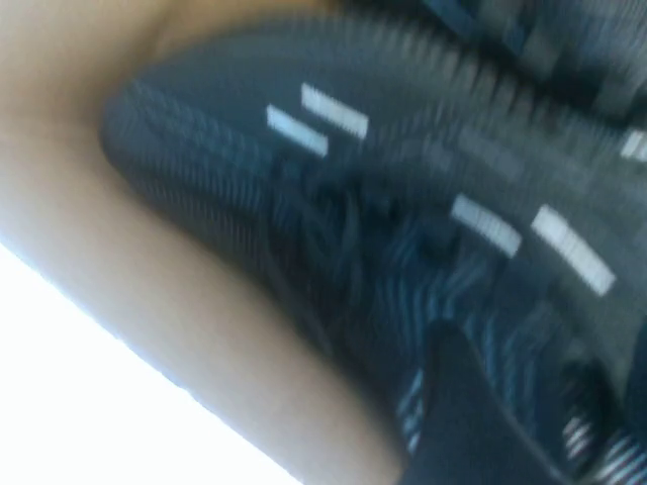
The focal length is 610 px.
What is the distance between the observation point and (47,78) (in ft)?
0.758

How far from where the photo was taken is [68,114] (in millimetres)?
246

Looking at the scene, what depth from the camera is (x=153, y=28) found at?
0.879 feet

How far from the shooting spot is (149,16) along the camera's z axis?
0.868 feet

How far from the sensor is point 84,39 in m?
0.239

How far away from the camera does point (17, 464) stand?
12.44 inches

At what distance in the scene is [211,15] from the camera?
26.4 centimetres

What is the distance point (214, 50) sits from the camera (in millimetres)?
198
